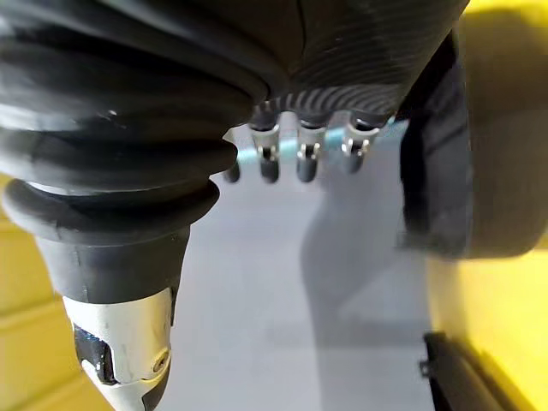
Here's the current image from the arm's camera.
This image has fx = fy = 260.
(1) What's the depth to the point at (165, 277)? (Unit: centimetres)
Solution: 7.3
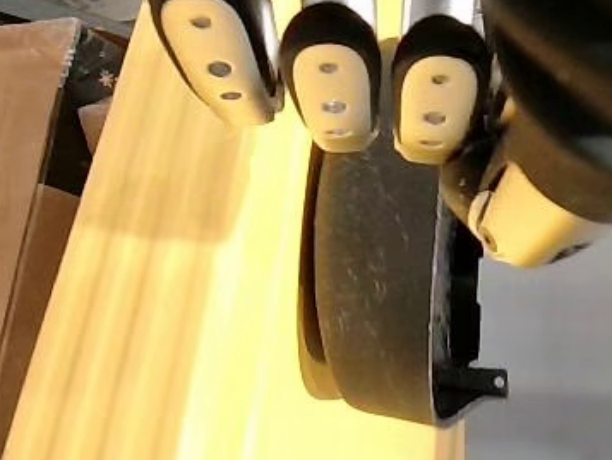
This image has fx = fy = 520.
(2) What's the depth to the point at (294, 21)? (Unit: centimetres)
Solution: 8.9
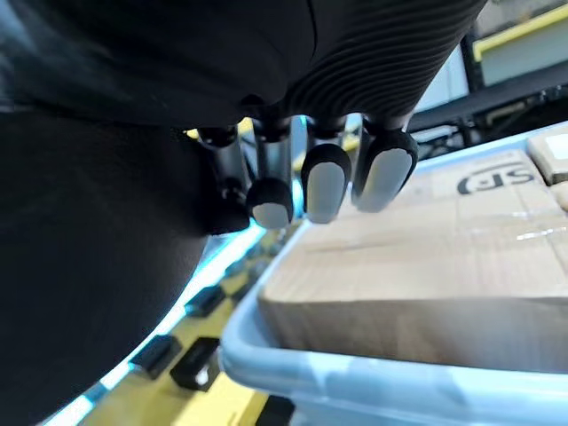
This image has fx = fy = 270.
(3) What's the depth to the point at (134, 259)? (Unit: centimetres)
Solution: 7.0
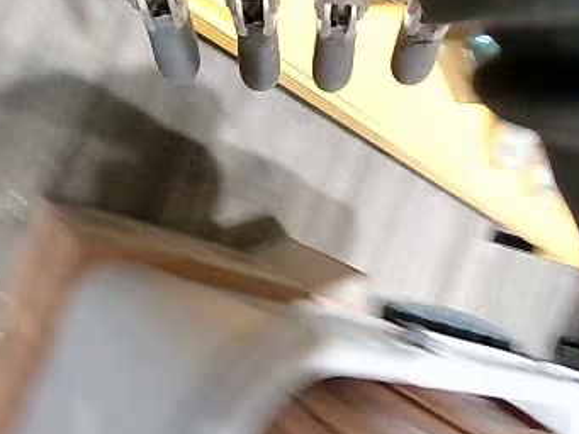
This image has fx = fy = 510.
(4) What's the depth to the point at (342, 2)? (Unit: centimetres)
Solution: 12.9
